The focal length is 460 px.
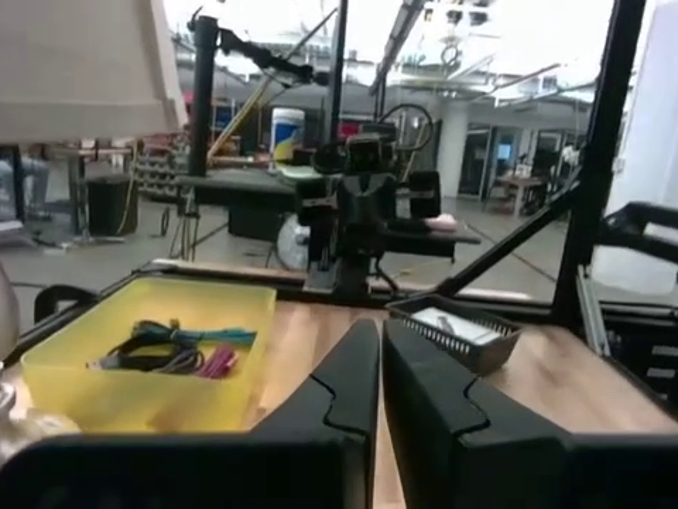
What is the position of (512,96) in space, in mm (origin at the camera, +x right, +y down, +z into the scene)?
(1584, -1442, 4181)

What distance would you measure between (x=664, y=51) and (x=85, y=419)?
3.886m

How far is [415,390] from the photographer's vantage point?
7.5 centimetres

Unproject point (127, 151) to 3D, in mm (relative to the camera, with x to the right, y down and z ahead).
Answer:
(-1800, -873, 3887)

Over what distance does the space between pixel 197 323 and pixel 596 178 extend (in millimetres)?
616

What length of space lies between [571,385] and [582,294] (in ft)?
0.819

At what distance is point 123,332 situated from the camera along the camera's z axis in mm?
477

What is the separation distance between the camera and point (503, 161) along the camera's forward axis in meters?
4.288

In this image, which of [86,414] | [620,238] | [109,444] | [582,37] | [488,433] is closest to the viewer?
[109,444]

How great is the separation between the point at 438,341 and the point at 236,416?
0.241 meters

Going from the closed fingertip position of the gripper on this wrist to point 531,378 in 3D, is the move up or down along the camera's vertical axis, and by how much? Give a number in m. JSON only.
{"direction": "down", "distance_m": 0.108}

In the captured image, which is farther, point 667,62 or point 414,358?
point 667,62

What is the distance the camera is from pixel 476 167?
13.424 ft

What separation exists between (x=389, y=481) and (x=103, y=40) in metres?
0.304

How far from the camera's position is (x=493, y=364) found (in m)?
0.490

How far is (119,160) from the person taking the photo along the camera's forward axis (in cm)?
391.4

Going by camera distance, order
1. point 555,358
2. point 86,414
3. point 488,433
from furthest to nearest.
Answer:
point 555,358, point 86,414, point 488,433

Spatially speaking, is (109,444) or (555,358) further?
(555,358)

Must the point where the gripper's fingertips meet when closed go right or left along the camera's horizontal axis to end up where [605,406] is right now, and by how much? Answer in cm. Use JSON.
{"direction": "right", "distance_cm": 24.3}

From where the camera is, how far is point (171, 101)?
0.810 feet

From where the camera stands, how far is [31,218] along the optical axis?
152.09 inches

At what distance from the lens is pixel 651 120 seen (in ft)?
10.384

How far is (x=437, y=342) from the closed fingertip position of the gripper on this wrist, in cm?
40.9

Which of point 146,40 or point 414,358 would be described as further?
point 146,40

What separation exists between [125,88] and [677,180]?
3879 mm

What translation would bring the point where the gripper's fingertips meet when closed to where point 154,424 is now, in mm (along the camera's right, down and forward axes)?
(-154, 113, 245)

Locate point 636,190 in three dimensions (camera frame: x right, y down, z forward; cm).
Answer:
(214.9, -46.4, 328.2)
